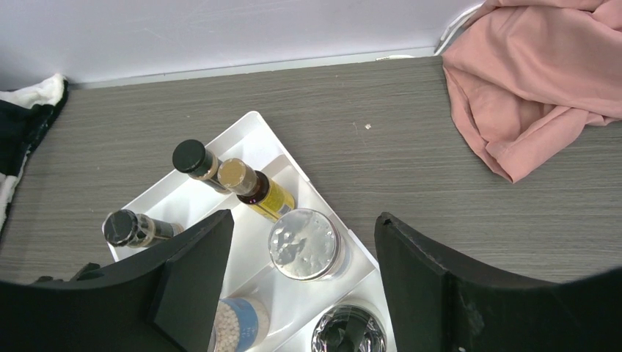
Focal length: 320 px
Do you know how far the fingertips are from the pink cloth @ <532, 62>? 14 in
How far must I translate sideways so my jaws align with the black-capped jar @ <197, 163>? left 5 in
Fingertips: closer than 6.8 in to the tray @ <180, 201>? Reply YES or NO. NO
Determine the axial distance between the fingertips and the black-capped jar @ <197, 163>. 6 in
